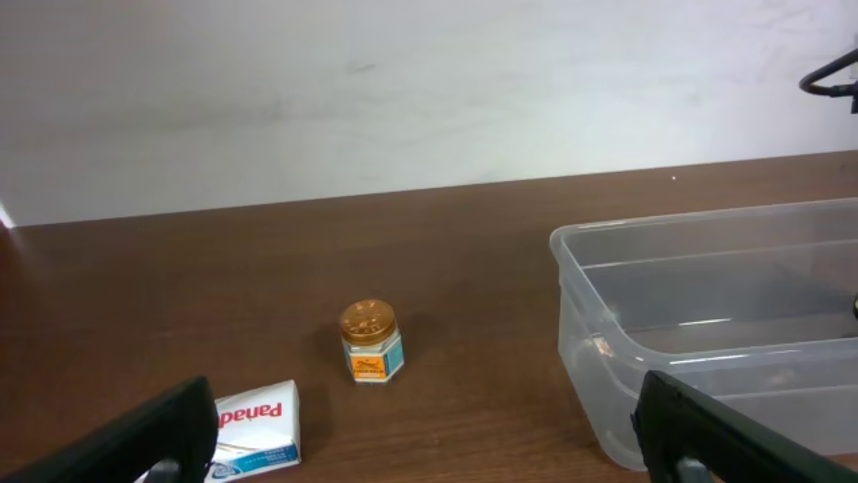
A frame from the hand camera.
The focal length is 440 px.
How far must you still advance to be level with the container at (707, 295)?
A: 0.121 m
B: 0.344 m
C: 0.072 m
D: 0.204 m
D: 0.204 m

Does the jar lie left or right of the jaws?
A: left
B: right
A: left

Based on this wrist cam shot, is the container at (707, 295) left of where the TCP is now?
A: Yes
B: No
B: No

remaining gripper advance to the jar?
A: 0.173 m
B: 0.368 m
C: 0.081 m
D: 0.784 m
A: 0.173 m

